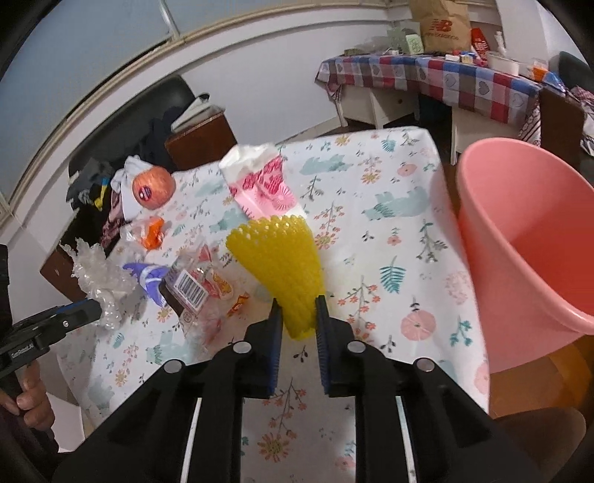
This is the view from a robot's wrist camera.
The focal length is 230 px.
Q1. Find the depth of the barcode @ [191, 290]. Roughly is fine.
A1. 15 cm.

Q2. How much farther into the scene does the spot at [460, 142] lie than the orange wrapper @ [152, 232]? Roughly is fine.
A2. 53 cm.

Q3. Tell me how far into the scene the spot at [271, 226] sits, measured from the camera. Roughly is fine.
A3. 14 cm.

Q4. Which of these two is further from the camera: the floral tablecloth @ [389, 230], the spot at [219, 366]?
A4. The floral tablecloth @ [389, 230].

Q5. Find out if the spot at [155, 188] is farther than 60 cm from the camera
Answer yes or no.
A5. No.

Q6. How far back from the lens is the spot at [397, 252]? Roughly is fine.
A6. 17 cm.

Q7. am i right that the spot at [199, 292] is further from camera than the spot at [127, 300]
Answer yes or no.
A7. No.

